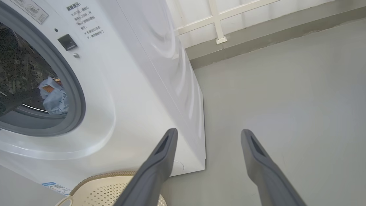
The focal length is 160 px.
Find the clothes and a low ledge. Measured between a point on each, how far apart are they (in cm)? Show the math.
Clothes: at (54, 99), depth ≈ 36.9 cm
Low ledge: at (272, 25), depth ≈ 88.9 cm
Difference in the image plane ≈ 86.5 cm
Depth difference = 88.9 − 36.9 = 52.0 cm
Total distance = √(difference in the image plane² + depth difference²) = √(86.5² + 52.0²) = 100.9 cm
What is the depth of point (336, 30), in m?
0.77
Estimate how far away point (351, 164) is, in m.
0.35
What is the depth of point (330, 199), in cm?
31.8
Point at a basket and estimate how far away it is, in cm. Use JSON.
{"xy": [110, 198], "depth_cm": 48.7}
